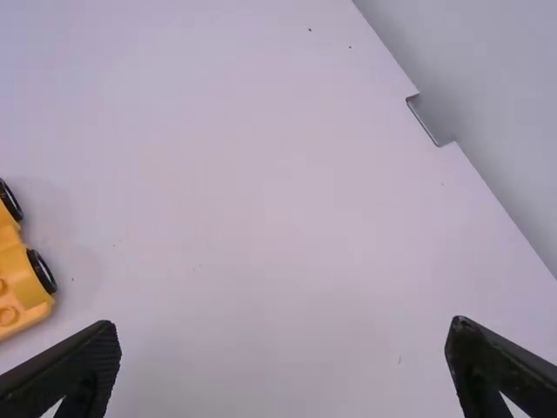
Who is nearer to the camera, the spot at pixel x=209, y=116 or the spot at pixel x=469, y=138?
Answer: The spot at pixel x=209, y=116
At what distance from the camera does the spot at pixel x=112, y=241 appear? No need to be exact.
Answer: 217 mm
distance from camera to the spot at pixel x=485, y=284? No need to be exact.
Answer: 305 mm
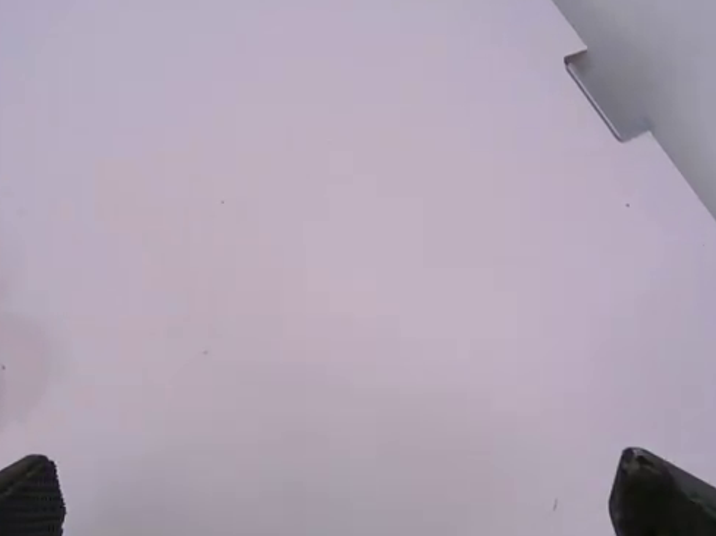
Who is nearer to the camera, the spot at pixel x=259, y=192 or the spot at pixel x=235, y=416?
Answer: The spot at pixel x=235, y=416
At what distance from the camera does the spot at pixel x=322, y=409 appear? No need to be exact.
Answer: 230 mm
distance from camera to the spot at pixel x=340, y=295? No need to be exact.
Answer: 252 mm
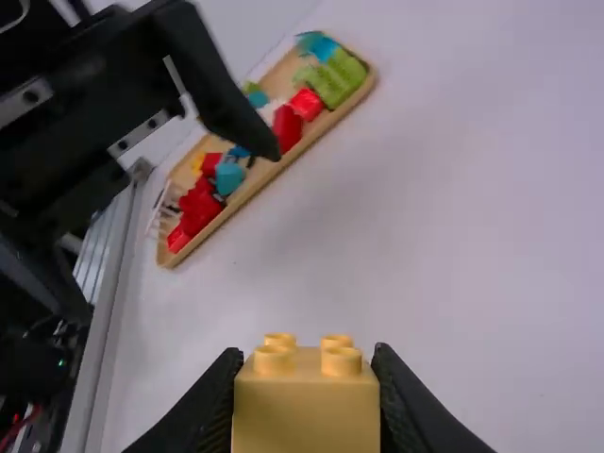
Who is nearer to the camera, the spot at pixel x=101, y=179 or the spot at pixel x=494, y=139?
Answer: The spot at pixel x=101, y=179
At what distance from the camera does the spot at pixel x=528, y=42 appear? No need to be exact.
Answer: 302 mm
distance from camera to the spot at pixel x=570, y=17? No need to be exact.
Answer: 289 mm
